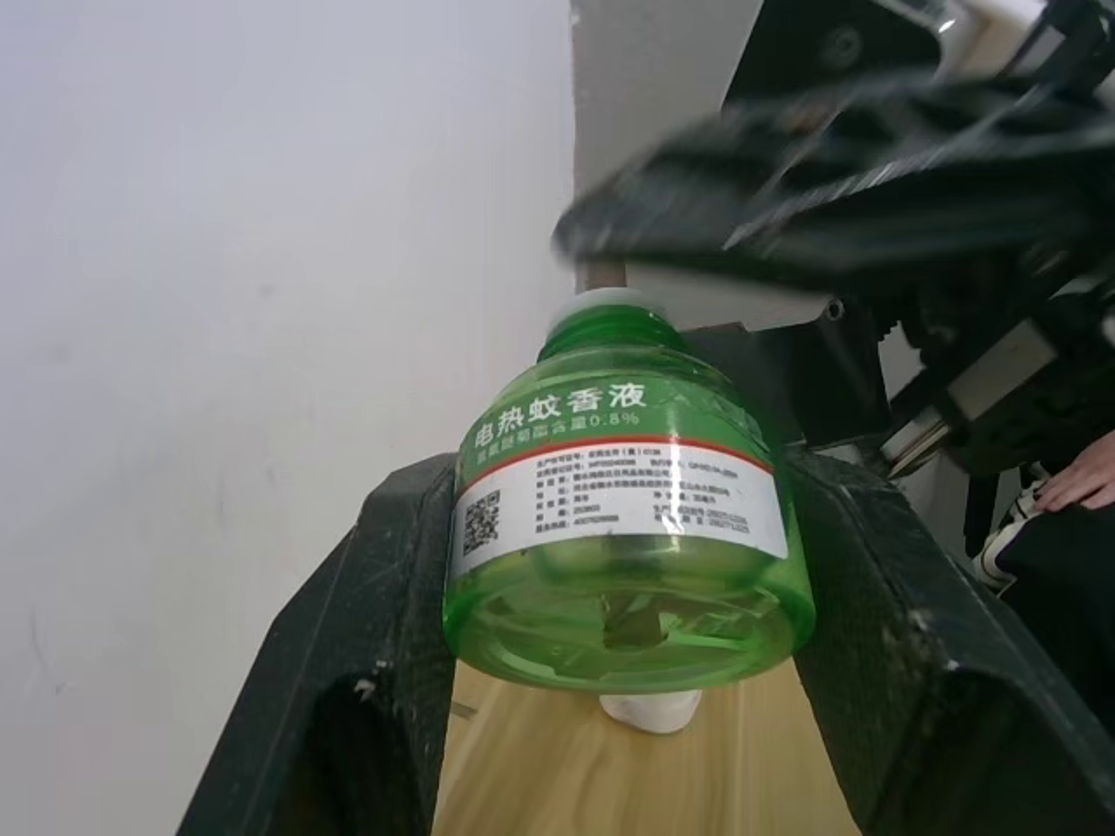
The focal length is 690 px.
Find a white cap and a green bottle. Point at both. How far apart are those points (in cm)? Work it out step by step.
White cap: at (598, 296), depth ≈ 9.3 cm
Green bottle: at (624, 561), depth ≈ 6.3 cm
Offset in the image plane ≈ 3.0 cm
Depth offset = 9.3 - 6.3 = 3.0 cm
Total distance = √(offset in the image plane² + depth offset²) = √(3.0² + 3.0²) = 4.2 cm
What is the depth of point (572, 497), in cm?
6.7
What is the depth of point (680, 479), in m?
0.067
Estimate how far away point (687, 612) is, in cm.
6.9
